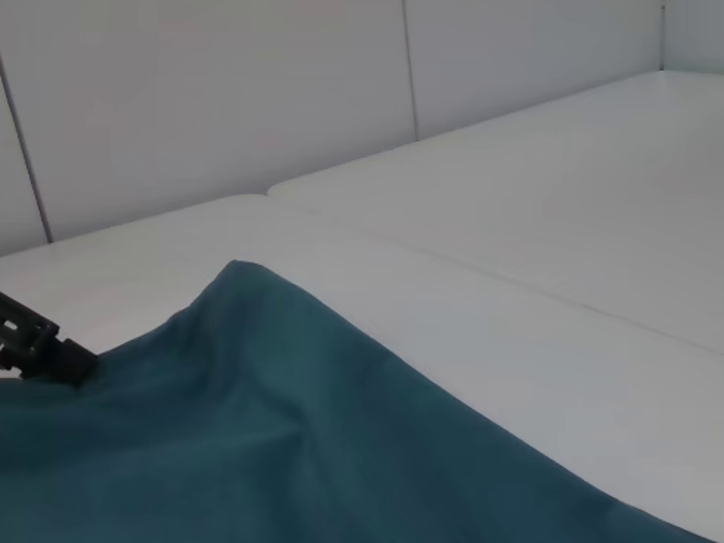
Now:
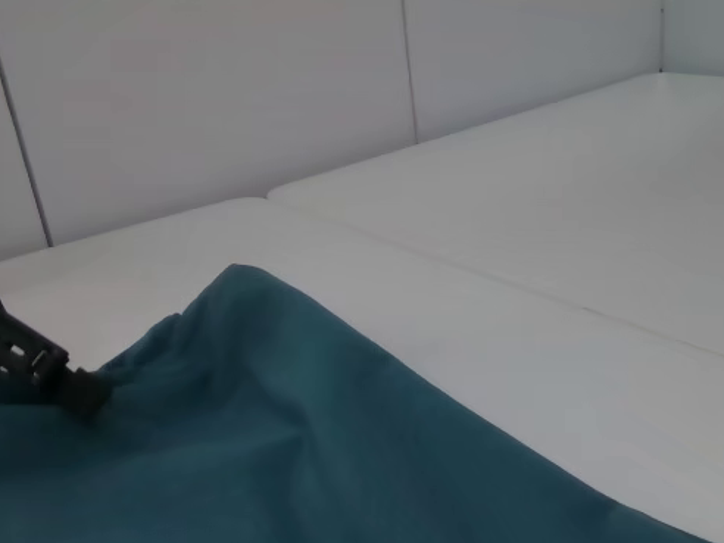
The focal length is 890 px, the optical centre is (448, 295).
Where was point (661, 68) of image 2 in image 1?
[662, 66]
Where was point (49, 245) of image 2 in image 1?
[49, 240]
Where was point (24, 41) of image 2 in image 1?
[24, 37]
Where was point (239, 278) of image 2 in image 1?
[239, 275]
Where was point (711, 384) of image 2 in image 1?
[711, 382]
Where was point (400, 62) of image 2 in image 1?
[401, 59]
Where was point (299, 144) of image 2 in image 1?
[299, 142]
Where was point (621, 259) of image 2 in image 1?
[621, 257]
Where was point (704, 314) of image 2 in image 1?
[704, 312]
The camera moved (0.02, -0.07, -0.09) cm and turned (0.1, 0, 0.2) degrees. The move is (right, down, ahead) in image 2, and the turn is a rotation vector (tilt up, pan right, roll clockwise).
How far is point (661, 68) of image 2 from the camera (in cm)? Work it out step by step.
Match in image 1: (662, 66)
Lens distortion: small
Corrected for the turn = (662, 66) rotated by (-0.1, 0, -0.2) degrees = (661, 67)
Shift in y = 67 - 68 = -1 px, too small to triangulate
Depth ≈ 116.6 cm
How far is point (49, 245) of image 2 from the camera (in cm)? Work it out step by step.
Match in image 1: (49, 240)
Lens distortion: small
Corrected for the turn = (49, 240) rotated by (-0.1, 0, -0.2) degrees = (49, 243)
Shift in y = 243 - 245 = -2 px, too small to triangulate
Depth ≈ 75.3 cm
